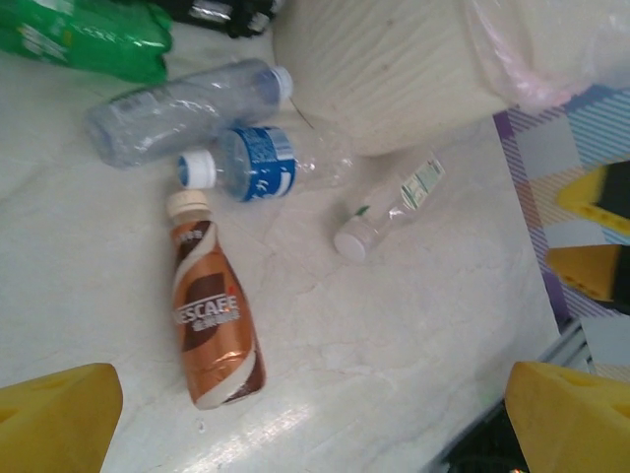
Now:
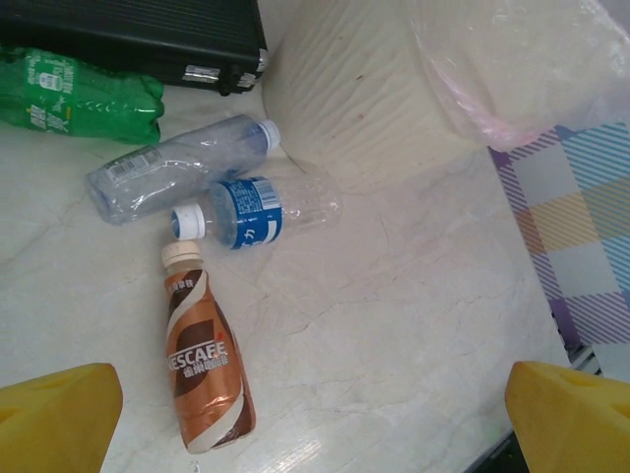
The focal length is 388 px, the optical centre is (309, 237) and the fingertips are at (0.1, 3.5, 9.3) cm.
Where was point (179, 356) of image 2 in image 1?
[188, 309]
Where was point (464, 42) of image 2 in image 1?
out of view
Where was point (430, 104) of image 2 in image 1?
[464, 54]
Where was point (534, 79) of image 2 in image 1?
[585, 25]
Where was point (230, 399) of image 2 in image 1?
[242, 355]
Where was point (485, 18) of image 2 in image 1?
out of view
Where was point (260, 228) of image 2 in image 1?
[273, 179]
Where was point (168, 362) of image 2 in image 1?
[176, 315]
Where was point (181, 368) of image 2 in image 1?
[190, 321]
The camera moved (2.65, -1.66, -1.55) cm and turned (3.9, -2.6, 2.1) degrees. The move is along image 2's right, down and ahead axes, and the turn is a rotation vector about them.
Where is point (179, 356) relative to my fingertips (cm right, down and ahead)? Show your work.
Same point in image 1: (188, 309)
Lens distortion: small
Without the rotation = (188, 309) rotated by (-3.9, 2.6, -2.1) degrees = (209, 340)
Parallax in x = 209 - 179 = 30 px
Pixels from centre = 209 - 309 = -100 px
Depth = (focal length * move right - pixels from centre * move ahead) / parallax = (388 * 2.65 - (-100) * (-1.55)) / 30 = (1028.2 - 155) / 30 = 873.2 / 30 = 29.1 cm
Right of the camera = (x - centre x) * depth / focal length = (179 - 309) * 29.1 / 388 = -9.8 cm
Down from the camera = (y - centre y) * depth / focal length = (356 - 237) * 29.1 / 388 = 8.9 cm
Offset = (right, down, depth) - fingertips = (-9.8, 8.9, 29.1) - (0.1, 3.5, 9.3) = (-9.9, 5.4, 19.8) cm
Would the fingertips close on that exact spot? no
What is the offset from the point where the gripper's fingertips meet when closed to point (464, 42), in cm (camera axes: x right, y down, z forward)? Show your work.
Same point in image 1: out of view, so can't triangulate
Depth: about 24.4 cm
Right of the camera: about 9.9 cm
Down from the camera: about -12.4 cm
Offset = (right, down, depth) - fingertips = (9.9, -12.4, 24.4) - (0.1, 3.5, 9.3) = (9.8, -15.9, 15.1) cm
Would the fingertips close on that exact spot? no
